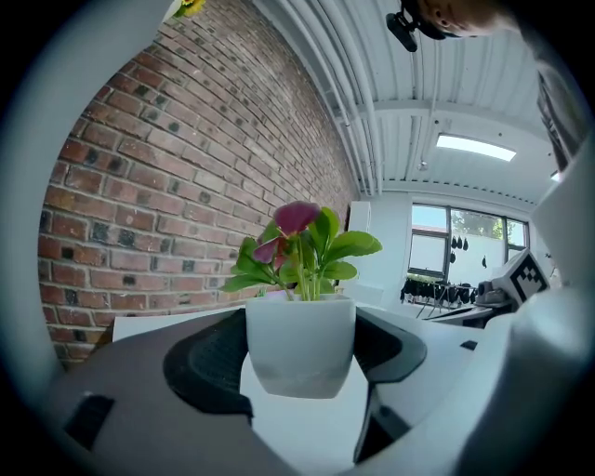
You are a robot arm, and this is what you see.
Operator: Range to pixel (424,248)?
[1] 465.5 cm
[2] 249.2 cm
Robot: 2
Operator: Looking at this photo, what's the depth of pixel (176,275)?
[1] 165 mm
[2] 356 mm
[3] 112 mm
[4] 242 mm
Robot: 2
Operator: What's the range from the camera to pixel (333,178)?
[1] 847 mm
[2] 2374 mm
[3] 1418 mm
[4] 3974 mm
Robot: 3
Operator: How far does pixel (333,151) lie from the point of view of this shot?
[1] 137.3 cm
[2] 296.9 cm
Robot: 1
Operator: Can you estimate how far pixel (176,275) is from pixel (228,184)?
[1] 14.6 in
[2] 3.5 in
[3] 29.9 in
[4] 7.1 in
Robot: 1
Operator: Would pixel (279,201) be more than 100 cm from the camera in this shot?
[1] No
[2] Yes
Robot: 1
